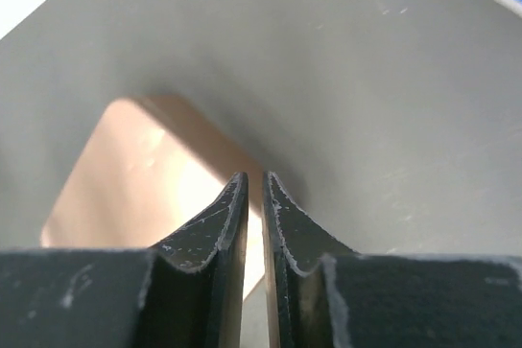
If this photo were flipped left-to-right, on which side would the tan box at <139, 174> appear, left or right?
right
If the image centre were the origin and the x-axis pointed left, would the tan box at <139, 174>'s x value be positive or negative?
positive
